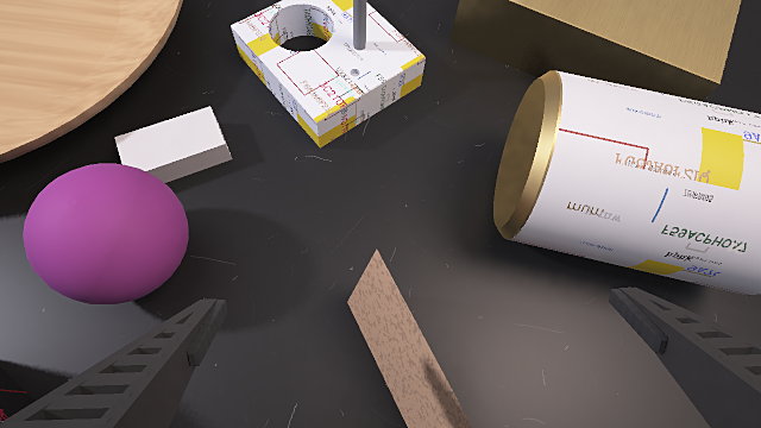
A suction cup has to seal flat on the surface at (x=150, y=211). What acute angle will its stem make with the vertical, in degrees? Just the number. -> 50
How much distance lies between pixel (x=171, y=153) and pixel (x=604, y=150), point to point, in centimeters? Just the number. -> 19
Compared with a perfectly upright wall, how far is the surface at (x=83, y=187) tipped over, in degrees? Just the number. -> 76
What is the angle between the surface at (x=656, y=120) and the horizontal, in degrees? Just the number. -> 3
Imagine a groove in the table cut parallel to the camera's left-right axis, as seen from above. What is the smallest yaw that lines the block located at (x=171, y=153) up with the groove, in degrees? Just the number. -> 26
